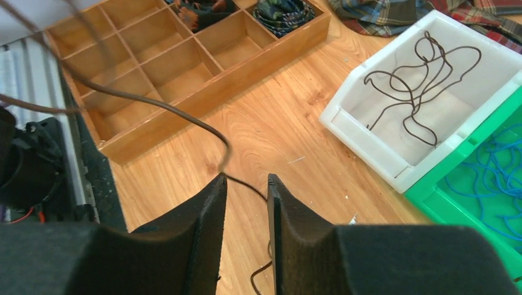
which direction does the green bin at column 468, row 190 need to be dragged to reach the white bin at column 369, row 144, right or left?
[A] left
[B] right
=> A
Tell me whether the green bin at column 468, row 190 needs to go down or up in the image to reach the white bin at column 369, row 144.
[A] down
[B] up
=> B
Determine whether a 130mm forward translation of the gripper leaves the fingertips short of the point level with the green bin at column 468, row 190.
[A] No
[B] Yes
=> A
